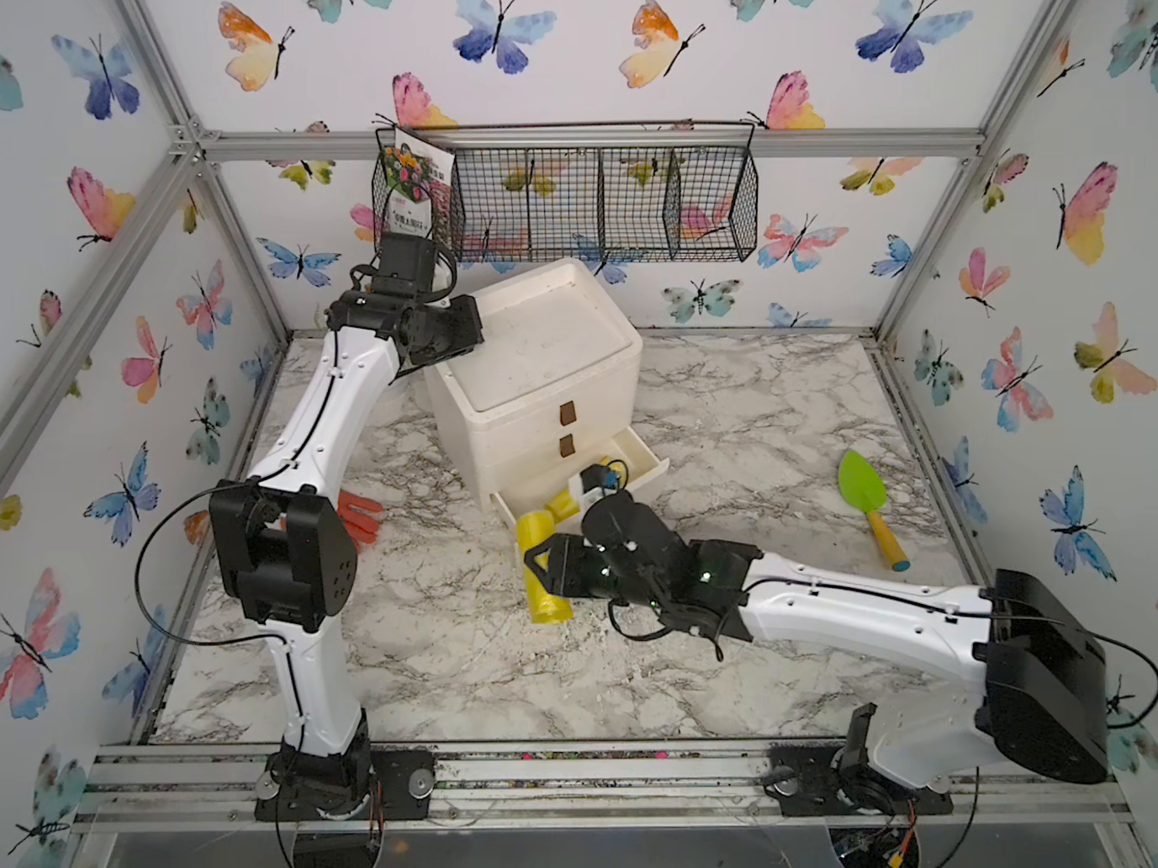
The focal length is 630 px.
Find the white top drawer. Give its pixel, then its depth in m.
(566, 410), 0.854 m
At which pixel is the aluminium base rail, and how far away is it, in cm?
(113, 789), 76.1 cm
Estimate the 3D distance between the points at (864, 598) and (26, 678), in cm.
84.4
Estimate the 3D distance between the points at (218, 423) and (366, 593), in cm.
41.0
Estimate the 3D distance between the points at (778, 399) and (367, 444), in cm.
72.2
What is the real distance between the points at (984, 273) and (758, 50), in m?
0.498
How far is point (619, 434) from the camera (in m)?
0.992
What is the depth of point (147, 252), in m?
0.818
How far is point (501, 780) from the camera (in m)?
0.767
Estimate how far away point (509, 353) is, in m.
0.883
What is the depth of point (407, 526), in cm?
97.6
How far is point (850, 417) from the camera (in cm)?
110.7
